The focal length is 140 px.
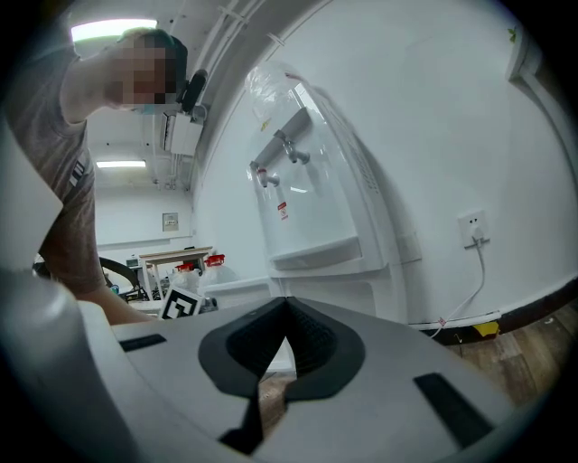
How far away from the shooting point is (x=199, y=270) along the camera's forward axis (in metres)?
1.093

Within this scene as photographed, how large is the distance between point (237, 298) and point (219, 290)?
0.065 m

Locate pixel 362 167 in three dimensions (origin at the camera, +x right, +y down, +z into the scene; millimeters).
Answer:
(178, -144, 286)

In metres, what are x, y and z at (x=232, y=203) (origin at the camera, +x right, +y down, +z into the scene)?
(-0.547, -0.238, 1.284)

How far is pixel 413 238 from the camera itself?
32.1 centimetres

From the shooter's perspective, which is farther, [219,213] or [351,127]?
[219,213]

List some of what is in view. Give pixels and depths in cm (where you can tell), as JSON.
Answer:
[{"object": "dispenser", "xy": [306, 218], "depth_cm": 30.0}, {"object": "wall socket", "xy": [472, 223]}]

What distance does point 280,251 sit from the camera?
360 mm

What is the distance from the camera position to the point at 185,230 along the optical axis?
357.6 centimetres

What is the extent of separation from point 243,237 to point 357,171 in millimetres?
1069

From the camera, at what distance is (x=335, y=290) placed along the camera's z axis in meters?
0.435

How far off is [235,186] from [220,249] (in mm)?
873

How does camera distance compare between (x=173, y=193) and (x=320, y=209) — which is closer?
(x=320, y=209)

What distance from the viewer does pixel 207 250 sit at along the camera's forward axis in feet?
5.931

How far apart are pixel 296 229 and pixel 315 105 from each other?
11.00 inches

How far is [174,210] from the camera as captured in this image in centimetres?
346.5

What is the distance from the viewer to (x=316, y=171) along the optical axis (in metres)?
0.271

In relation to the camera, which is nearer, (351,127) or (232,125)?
(351,127)
